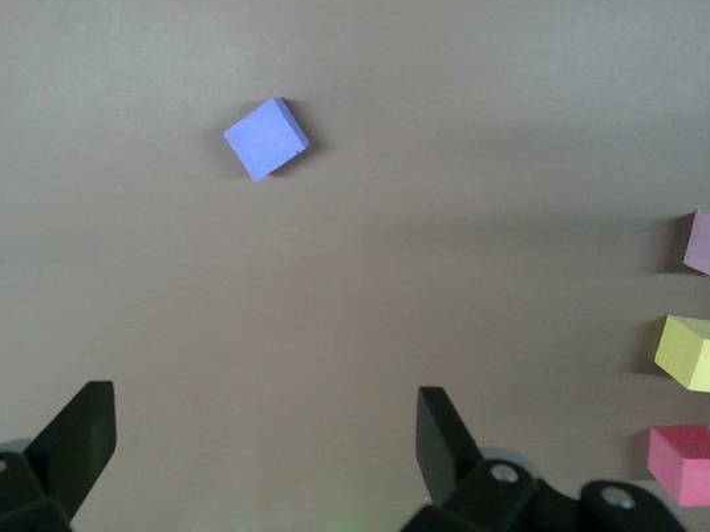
The straight-line distance between the gripper tips and the purple block seen at <266, 139> is 36.8 centimetres.
